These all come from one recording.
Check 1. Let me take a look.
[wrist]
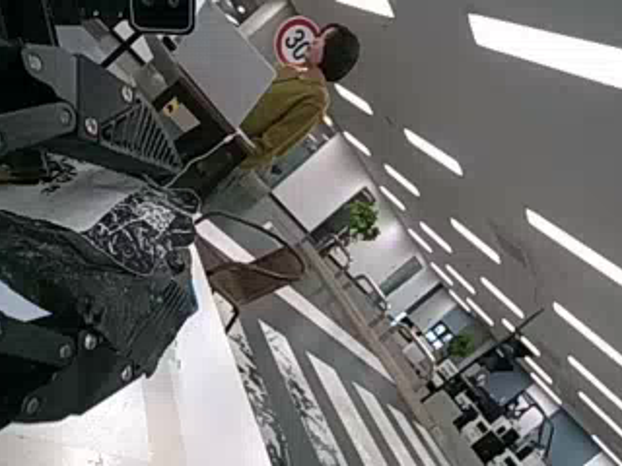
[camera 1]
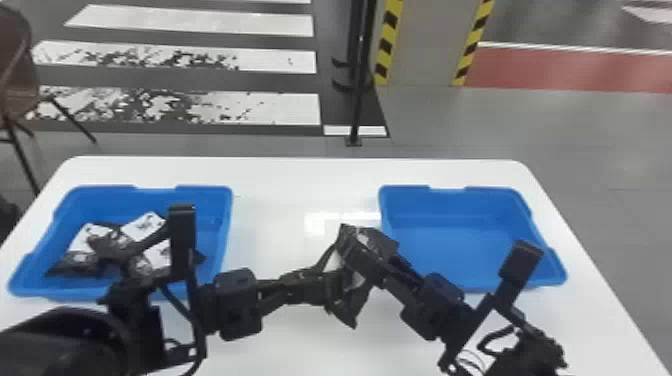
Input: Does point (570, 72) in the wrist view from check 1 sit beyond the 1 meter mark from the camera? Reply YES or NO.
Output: YES
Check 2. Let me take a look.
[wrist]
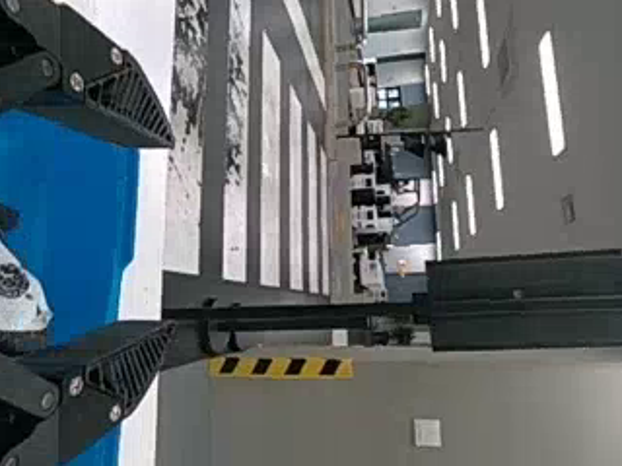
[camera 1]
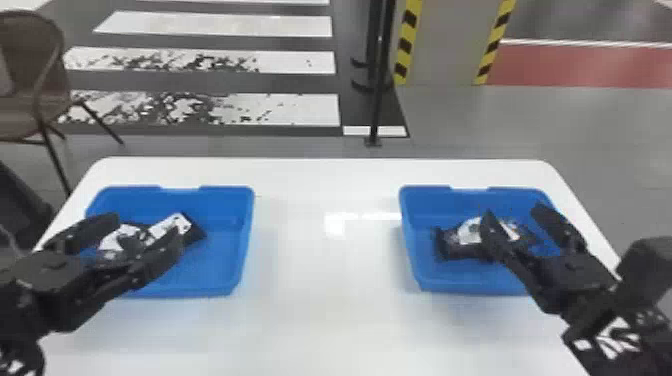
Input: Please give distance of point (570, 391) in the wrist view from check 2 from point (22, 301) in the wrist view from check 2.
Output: Measured point to point, point (570, 391) in the wrist view from check 2 and point (22, 301) in the wrist view from check 2 are 2.34 meters apart.
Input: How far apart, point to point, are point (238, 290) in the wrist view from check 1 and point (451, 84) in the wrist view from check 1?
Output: Measured in 3D, the distance from point (238, 290) in the wrist view from check 1 to point (451, 84) in the wrist view from check 1 is 3.42 meters.
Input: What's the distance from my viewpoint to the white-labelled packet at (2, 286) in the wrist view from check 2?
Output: The camera sees the white-labelled packet at (2, 286) in the wrist view from check 2 at a depth of 0.27 meters.
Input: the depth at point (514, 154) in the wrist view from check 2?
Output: The estimated depth of point (514, 154) in the wrist view from check 2 from the camera is 5.65 meters.
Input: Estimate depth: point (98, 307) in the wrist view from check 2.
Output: From where the picture was taken, point (98, 307) in the wrist view from check 2 is about 0.35 meters away.
